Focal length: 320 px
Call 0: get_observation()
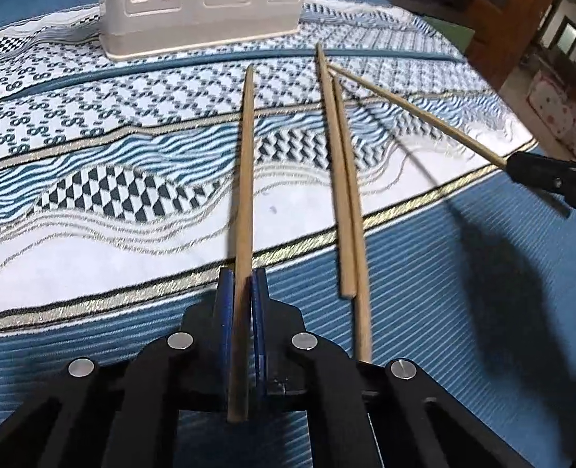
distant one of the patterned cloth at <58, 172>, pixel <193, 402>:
The patterned cloth at <58, 172>.
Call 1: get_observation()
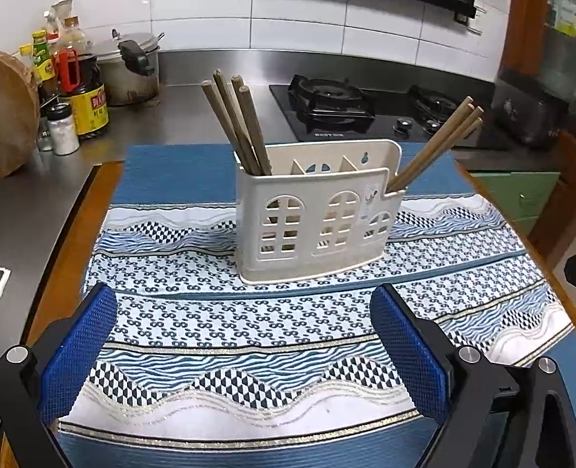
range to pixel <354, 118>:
82.4 centimeters.
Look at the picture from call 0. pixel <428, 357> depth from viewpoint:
15.4 centimeters.
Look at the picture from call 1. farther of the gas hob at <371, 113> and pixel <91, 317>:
The gas hob at <371, 113>.
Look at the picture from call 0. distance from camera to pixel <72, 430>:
4.5 centimeters.
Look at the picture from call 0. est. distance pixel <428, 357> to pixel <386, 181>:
11.5 centimeters.
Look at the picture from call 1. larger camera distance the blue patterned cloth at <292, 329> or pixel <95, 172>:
Pixel <95, 172>.
